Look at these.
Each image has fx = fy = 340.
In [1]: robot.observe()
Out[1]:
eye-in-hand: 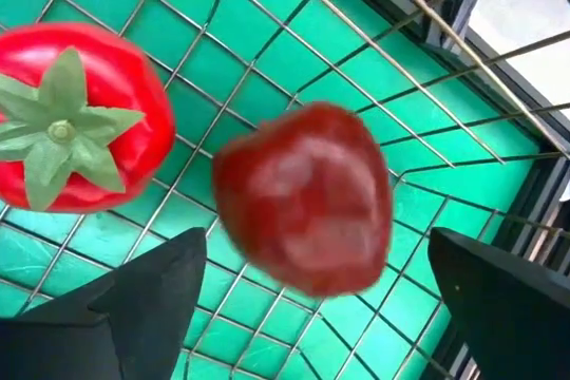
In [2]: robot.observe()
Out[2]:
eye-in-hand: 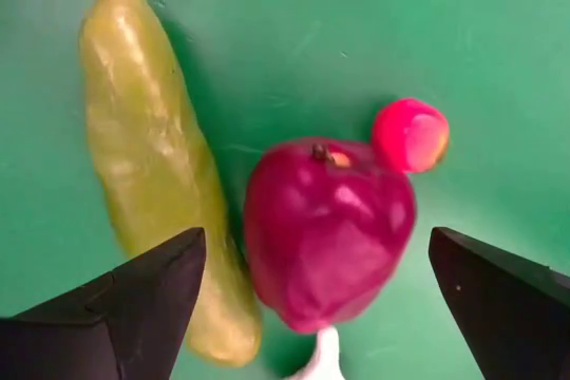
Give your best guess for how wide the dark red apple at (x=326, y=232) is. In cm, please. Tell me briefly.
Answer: Probably around 6.0 centimetres.
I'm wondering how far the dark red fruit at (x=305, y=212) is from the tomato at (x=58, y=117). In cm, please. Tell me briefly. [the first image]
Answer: Around 8.6 centimetres.
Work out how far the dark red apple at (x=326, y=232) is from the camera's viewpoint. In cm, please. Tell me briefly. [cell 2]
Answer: 11.5 centimetres from the camera.
